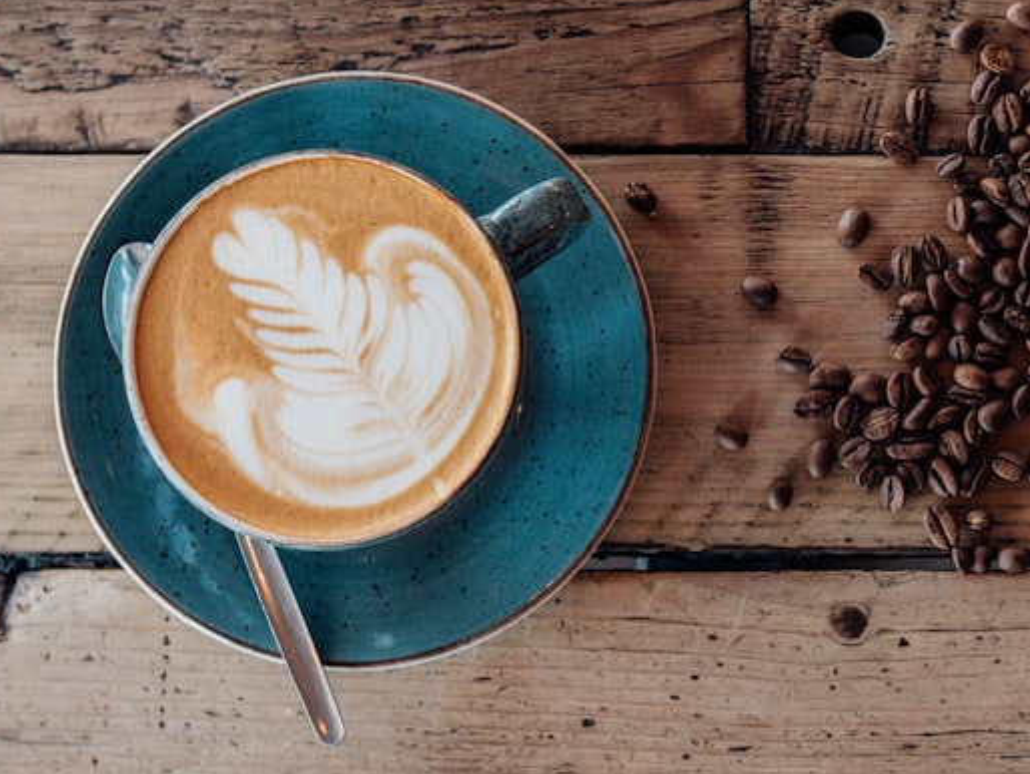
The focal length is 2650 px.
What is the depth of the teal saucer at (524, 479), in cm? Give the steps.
Opposite edges: (55, 369), (654, 369)
True size parallel to the image plane ≈ 16.4 cm
Size in pixels = 654 − 55 = 599 px
Depth = focal length × true size ÷ size in pixels = 2650 × 16.4 ÷ 599 = 72.6 cm
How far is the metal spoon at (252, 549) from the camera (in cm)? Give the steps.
Opposite edges: (119, 248), (329, 747)
True size parallel to the image plane ≈ 14.7 cm
Size in pixels = √((329 − 119)² + (747 − 248)²) = 541 px
Depth = focal length × true size ÷ size in pixels = 2650 × 14.7 ÷ 541 = 72.0 cm
